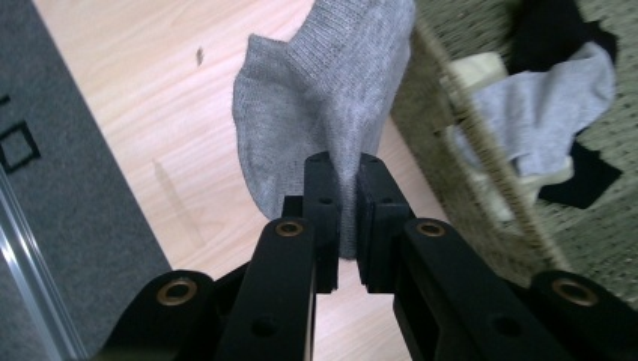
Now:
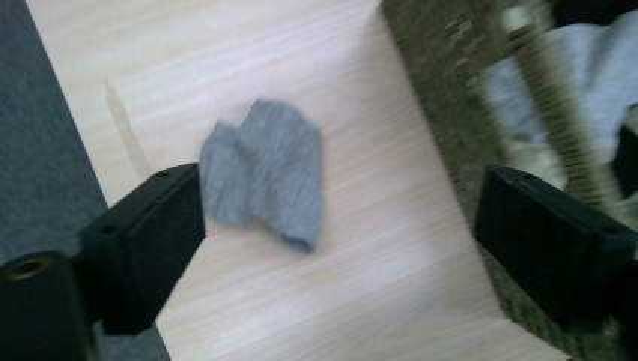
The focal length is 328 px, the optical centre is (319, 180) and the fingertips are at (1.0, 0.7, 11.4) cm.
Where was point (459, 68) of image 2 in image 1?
[428, 124]
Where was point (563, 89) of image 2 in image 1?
[494, 152]
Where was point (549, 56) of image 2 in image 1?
[481, 129]
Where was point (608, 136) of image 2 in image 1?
[562, 158]
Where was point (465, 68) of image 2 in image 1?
[432, 124]
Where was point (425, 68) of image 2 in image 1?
[404, 118]
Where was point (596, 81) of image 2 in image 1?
[543, 119]
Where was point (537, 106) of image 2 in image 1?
[482, 161]
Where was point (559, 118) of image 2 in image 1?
[496, 171]
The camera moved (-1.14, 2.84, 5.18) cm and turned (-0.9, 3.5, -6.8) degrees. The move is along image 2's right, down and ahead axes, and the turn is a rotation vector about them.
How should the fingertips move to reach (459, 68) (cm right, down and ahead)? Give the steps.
In image 1: (428, 124)
Lens distortion: small
Without the rotation = (428, 124) rotated by (0.9, -3.5, 6.8) degrees = (412, 132)
Shift in y = 132 − 68 = 64 px
Pixels from centre = 132 − 180 = -48 px
Depth = (focal length × move down − pixels from centre × move ahead) / shift = (328 × 2.84 − (-48) × 5.18) / 64 = (931.52 − (-248.64)) / 64 = 1180.16 / 64 = 18.4 cm
Right of the camera ≈ 8.0 cm
Down from the camera ≈ -6.4 cm
From the fingertips = (right, down, depth) − fingertips = (8.0, -6.4, 18.4) − (1.0, 0.7, 11.4) = (7.0, -7.1, 7.0) cm
Between the fingers? no
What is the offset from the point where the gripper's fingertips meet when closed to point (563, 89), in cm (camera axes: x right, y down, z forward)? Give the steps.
In image 1: (494, 152)
Lens distortion: small
Without the rotation = (494, 152) rotated by (0.9, -3.5, 6.8) degrees = (472, 167)
Shift in x = 472 − 563 = -91 px
Pixels from centre = 472 − 319 = 153 px
Depth = (focal length × move right − pixels from centre × move ahead) / shift = (328 × (-1.14) − 153 × 5.18) / (-91) = (-373.92 − 792.54) / (-91) = -1166.46 / (-91) = 12.8 cm
Right of the camera = (x − centre x) × depth / focal length = (563 − 319) × 12.8 / 328 = 9.5 cm
Down from the camera = (y − centre y) × depth / focal length = (89 − 180) × 12.8 / 328 = -3.6 cm
From the fingertips = (right, down, depth) − fingertips = (9.5, -3.6, 12.8) − (1.0, 0.7, 11.4) = (8.5, -4.3, 1.4) cm
Between the fingers? no
